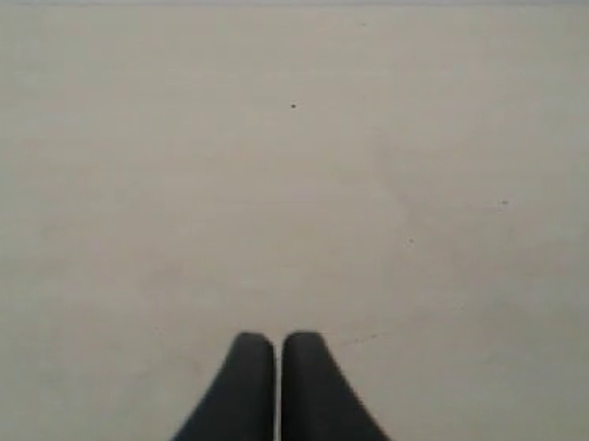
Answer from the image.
Please tell me the depth of the point at 451,363 as seen from the camera. [inches] Number only.
14
The point at 382,400 or the point at 173,137, farther from camera?
point at 173,137
Please verify whether the lens is less than 50 inches from the point at 457,22.
yes
depth of the point at 384,262
[inches] Number only.
16
Checking: how far is the point at 314,308 from my camera right now? [inches] Number only.
15
